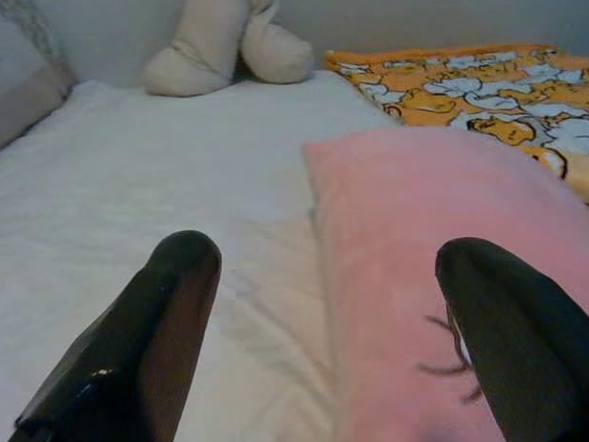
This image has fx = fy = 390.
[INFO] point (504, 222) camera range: 24.8 cm
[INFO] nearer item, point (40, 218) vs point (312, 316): Point (312, 316)
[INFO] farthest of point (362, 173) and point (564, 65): Point (564, 65)
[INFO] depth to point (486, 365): 8.2 cm
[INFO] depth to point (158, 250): 9.0 cm
